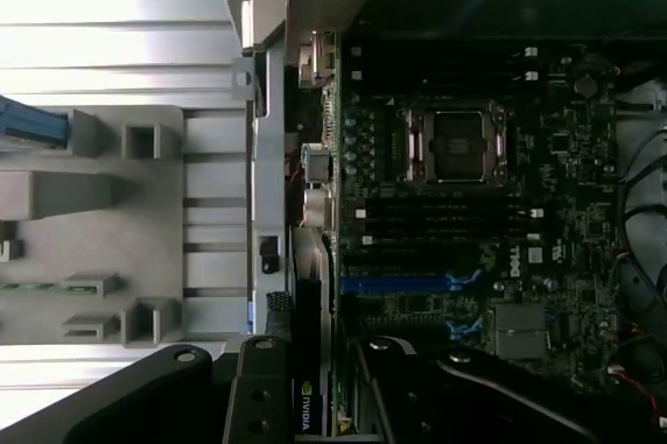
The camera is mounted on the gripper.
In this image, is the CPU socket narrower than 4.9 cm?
No
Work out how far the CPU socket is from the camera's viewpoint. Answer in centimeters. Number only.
39.2
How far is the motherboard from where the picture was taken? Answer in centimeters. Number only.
38.9
